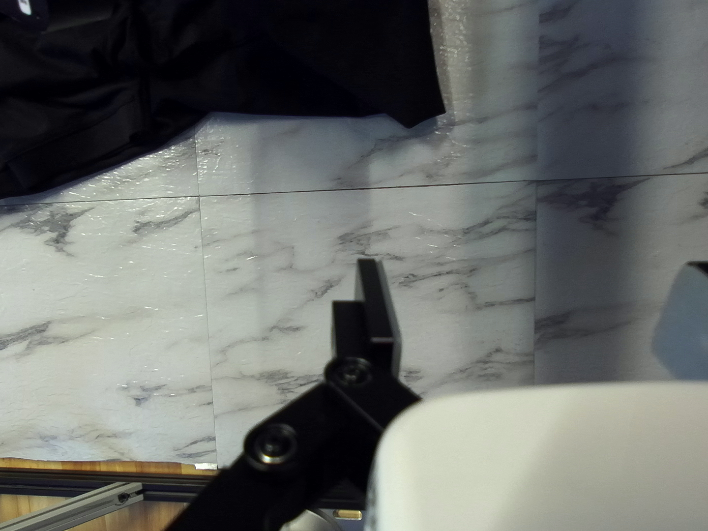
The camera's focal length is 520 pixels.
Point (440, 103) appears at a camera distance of 45.7 centimetres.
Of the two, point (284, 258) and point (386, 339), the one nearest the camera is point (386, 339).
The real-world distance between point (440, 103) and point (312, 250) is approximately 17.2 centimetres.
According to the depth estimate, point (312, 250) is 48.4 centimetres from the camera.
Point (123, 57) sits 42.9 centimetres from the camera.
